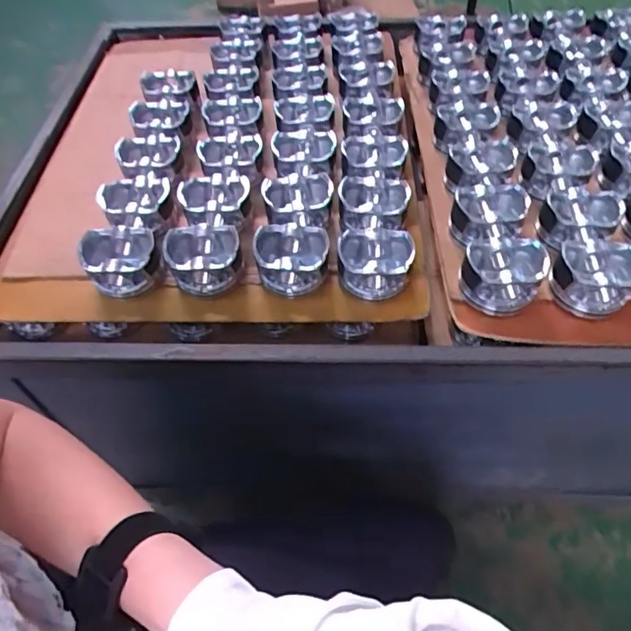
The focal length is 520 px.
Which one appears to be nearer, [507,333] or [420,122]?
[507,333]

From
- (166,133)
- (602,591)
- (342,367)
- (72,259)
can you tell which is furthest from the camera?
(602,591)

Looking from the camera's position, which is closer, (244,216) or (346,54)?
(244,216)

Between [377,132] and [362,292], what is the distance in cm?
25.0

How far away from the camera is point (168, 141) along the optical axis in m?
0.670

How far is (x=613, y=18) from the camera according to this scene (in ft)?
2.790

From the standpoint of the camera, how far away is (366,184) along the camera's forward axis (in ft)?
2.065

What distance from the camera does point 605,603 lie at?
1018 millimetres

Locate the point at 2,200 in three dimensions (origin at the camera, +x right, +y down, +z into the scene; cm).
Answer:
(-96.8, -35.4, 162.1)

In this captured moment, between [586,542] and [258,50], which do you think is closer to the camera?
[258,50]

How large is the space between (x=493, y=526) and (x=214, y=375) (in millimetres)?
788

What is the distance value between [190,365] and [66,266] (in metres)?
0.209

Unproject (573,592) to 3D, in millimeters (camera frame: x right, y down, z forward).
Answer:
(516, 554, 1049)

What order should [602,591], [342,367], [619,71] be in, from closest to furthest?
1. [342,367]
2. [619,71]
3. [602,591]

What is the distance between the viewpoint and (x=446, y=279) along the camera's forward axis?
58.2cm

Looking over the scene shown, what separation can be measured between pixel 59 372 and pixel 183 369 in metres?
0.129

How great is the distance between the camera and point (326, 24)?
0.904 m

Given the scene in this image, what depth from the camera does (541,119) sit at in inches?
27.77

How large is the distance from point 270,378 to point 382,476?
37.3 cm

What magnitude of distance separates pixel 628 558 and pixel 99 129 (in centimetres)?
128.7

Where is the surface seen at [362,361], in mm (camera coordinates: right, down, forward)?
(47, 46, 525)

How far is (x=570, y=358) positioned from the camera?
513 millimetres

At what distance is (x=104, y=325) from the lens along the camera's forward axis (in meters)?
0.600
